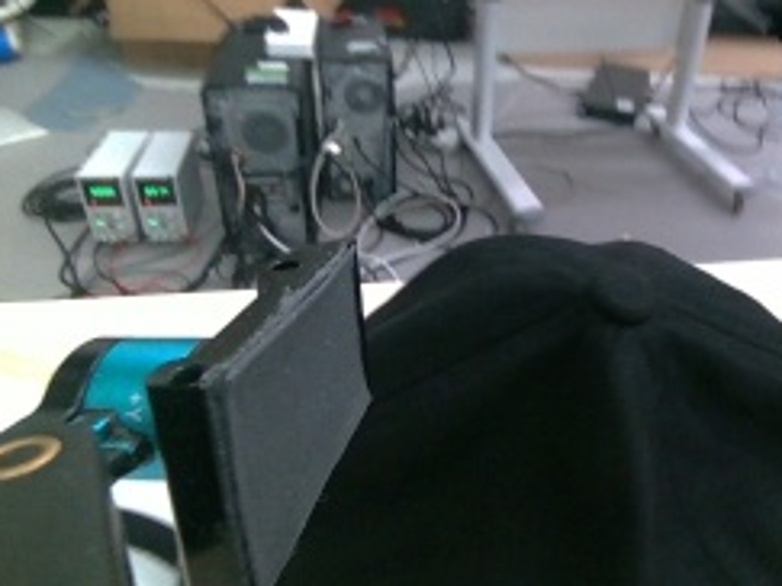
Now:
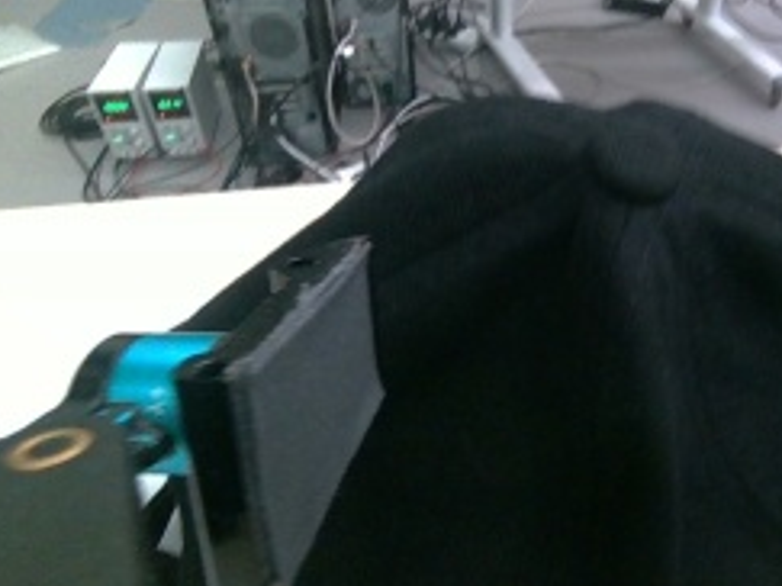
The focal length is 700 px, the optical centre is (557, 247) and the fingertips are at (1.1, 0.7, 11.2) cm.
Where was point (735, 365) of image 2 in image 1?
[693, 443]
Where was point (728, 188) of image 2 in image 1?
[688, 315]
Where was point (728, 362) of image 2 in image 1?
[690, 442]
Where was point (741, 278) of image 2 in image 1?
[699, 379]
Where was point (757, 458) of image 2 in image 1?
[708, 517]
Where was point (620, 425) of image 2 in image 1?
[610, 482]
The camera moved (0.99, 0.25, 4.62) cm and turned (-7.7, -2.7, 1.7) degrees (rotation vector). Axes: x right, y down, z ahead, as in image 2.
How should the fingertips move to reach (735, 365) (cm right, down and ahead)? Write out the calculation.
Match in image 1: (693, 443)
Lens distortion: small
Corrected for the turn = (693, 443) rotated by (7.7, 2.7, -1.7) degrees = (728, 342)
Disparity in y = 342 − 365 = -23 px
Pixels from centre = 342 − 247 = 95 px
Depth = (focal length × move down − pixels from centre × move ahead) ÷ disparity = (700 × 0.25 − 95 × 4.62) ÷ (-23) = (175 − 438.9) ÷ (-23) = -263.9 ÷ (-23) = 11.5 cm
Right of the camera = (x − centre x) × depth ÷ focal length = (735 − 557) × 11.5 ÷ 700 = 2.9 cm
Down from the camera = (y − centre y) × depth ÷ focal length = (365 − 247) × 11.5 ÷ 700 = 1.9 cm
Offset = (right, down, depth) − fingertips = (2.9, 1.9, 11.5) − (1.1, 0.7, 11.2) = (1.8, 1.2, 0.3) cm
Would the fingertips close on that exact spot? maybe
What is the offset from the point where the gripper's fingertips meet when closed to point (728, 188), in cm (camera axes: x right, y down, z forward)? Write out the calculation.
Match in image 1: (688, 315)
Lens distortion: small
Corrected for the turn = (688, 315) rotated by (7.7, 2.7, -1.7) degrees = (723, 216)
Disparity in y = 216 − 188 = 28 px
Pixels from centre = 216 − 247 = -31 px
Depth = (focal length × move down − pixels from centre × move ahead) ÷ disparity = (700 × 0.25 − (-31) × 4.62) ÷ 28 = (175 − (-143.22)) ÷ 28 = 318.22 ÷ 28 = 11.4 cm
Right of the camera = (x − centre x) × depth ÷ focal length = (728 − 557) × 11.4 ÷ 700 = 2.8 cm
Down from the camera = (y − centre y) × depth ÷ focal length = (188 − 247) × 11.4 ÷ 700 = -1.0 cm
Offset = (right, down, depth) − fingertips = (2.8, -1.0, 11.4) − (1.1, 0.7, 11.2) = (1.7, -1.7, 0.2) cm
Would the fingertips close on that exact spot? maybe
